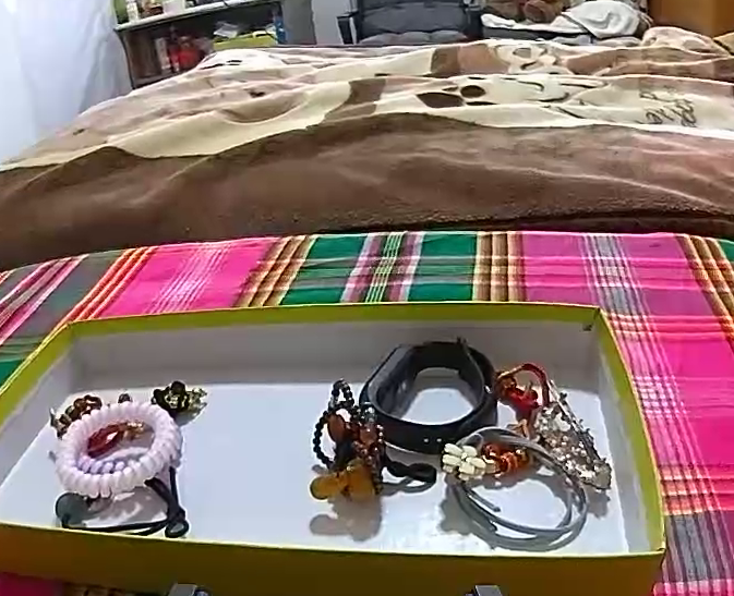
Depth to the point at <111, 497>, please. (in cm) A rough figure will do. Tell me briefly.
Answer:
It's roughly 26 centimetres from the lens.
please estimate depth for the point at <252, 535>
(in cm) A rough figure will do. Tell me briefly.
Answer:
Depth: 23 centimetres.
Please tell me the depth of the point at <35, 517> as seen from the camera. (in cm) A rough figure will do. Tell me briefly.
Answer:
It's 25 centimetres away.
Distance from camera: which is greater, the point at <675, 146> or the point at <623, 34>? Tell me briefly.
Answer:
It would be the point at <623, 34>.
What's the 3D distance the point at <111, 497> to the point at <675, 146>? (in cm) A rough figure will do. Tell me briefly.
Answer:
The distance is about 86 centimetres.
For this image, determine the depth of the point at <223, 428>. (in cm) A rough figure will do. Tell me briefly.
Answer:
Maybe 29 centimetres.
